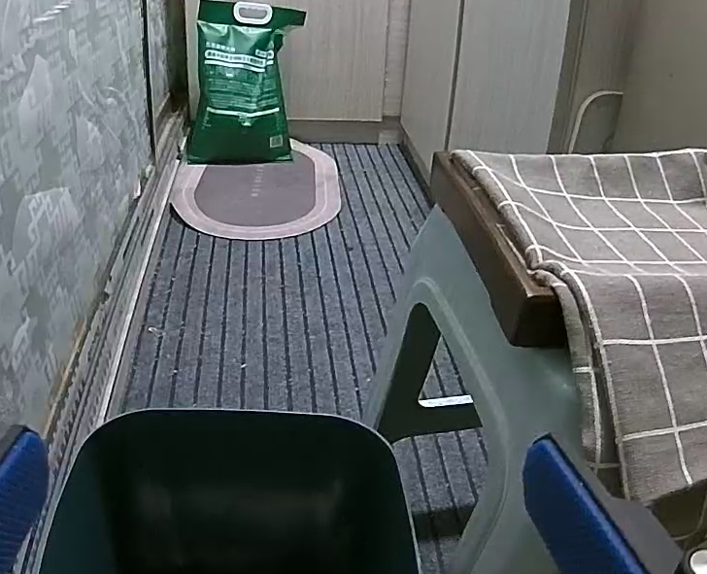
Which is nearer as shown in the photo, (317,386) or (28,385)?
(28,385)

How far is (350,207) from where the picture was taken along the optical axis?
132.2 centimetres

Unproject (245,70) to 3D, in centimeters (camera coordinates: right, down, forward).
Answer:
(-25.8, -53.2, 138.3)

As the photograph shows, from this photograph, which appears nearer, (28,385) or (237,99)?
(28,385)

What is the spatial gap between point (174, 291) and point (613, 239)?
810 mm

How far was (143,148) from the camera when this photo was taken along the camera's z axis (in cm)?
104.4

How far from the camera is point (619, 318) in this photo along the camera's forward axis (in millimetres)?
242

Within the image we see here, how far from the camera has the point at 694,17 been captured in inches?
20.11

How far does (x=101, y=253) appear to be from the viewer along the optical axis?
775 millimetres

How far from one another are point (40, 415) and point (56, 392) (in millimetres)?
52

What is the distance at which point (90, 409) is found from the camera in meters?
0.659

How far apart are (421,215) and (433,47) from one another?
0.383 meters

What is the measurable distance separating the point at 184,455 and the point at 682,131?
585 millimetres

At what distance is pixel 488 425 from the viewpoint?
0.306m

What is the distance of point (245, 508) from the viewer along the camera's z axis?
456 mm

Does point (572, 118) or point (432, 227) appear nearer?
point (432, 227)

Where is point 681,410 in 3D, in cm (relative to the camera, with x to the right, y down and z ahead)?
(14.4, 5.4, 22.8)

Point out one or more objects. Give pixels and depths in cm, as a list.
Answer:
- checked cloth (695, 284): 26.4 cm
- grey plastic stool (442, 419): 61.9 cm
- oval mat (258, 201): 129.9 cm
- green sack (244, 84): 139.0 cm
- dark green bin (229, 556): 49.1 cm
